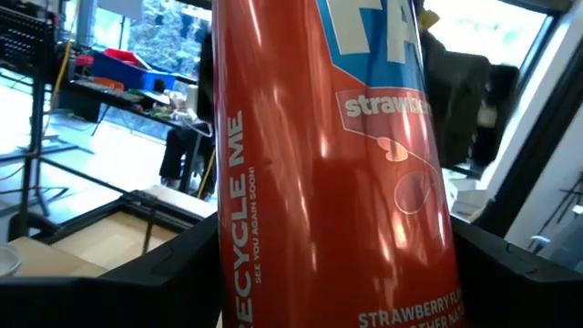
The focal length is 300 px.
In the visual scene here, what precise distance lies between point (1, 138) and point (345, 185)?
11.548ft

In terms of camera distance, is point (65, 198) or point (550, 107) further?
point (65, 198)

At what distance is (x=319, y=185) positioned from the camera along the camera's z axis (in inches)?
2.60

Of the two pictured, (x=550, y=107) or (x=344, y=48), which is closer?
(x=344, y=48)

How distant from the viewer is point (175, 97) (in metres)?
2.29

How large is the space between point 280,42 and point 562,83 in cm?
53.8

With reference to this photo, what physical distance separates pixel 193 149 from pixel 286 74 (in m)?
2.41

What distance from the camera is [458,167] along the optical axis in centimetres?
16.0

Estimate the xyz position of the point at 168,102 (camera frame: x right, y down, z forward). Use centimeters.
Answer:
(-96.2, -49.0, 224.1)

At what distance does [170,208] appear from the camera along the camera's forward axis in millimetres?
713

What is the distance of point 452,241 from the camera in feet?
0.24

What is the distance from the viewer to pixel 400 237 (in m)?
0.06

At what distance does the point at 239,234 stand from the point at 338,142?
3.2 centimetres

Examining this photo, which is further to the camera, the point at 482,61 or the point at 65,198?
the point at 65,198

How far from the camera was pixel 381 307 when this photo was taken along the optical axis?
0.198ft

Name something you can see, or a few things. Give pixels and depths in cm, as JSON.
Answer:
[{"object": "red can", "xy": [337, 164], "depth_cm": 6.7}]

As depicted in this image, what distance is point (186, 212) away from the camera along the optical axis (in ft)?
2.35

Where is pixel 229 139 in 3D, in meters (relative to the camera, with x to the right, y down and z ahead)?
(-0.017, -0.007, 0.077)
